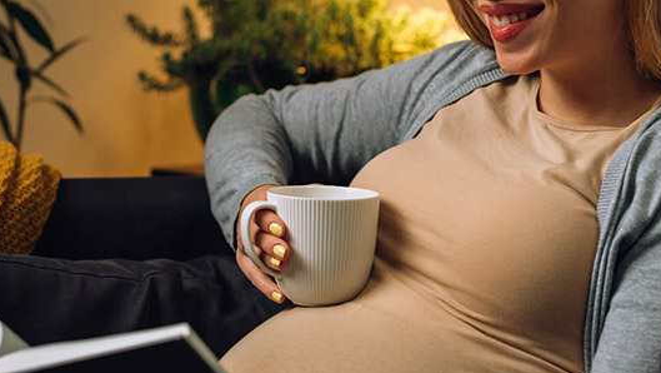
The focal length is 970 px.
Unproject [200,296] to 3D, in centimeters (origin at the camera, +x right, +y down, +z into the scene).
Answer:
(-15, 13, 114)

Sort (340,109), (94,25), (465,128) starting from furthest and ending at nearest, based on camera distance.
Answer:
(94,25) > (340,109) > (465,128)

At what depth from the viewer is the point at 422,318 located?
2.97 feet

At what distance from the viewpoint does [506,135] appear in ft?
3.41

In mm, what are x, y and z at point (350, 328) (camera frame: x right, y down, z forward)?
(18, 134, 912)

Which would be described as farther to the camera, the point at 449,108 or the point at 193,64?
the point at 193,64

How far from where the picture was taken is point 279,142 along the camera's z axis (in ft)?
4.19

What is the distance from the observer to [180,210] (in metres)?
1.29

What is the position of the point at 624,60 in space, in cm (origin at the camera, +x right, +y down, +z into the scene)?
(30, -13, 100)

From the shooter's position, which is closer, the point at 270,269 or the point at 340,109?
the point at 270,269

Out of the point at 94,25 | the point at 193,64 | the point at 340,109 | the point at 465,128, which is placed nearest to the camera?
the point at 465,128

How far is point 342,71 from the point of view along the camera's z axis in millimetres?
1740

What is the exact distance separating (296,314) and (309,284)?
0.12ft

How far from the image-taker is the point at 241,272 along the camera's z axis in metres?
1.18

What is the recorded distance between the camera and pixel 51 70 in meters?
2.32

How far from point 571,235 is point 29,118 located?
1.73 meters

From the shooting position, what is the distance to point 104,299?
1.08 metres

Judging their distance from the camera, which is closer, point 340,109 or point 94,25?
point 340,109

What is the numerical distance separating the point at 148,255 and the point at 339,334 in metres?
0.45

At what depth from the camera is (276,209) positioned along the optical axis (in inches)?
36.5

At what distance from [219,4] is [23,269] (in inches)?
37.1

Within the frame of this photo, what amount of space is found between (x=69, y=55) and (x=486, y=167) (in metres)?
1.58

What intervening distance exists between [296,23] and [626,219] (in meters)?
1.01
